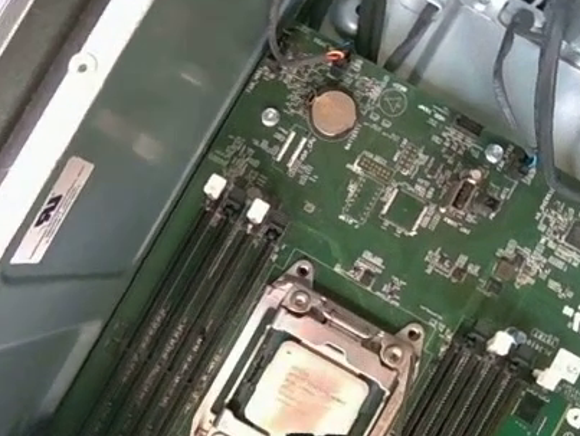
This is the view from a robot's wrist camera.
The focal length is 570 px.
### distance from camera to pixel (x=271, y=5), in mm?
Around 232 millimeters

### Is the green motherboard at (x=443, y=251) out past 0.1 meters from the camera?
Yes

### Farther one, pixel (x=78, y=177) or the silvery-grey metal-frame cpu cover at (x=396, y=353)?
The silvery-grey metal-frame cpu cover at (x=396, y=353)

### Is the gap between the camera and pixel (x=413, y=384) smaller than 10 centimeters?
No

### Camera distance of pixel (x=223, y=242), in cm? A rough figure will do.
Around 25 centimeters

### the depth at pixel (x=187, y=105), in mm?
Around 203 millimeters

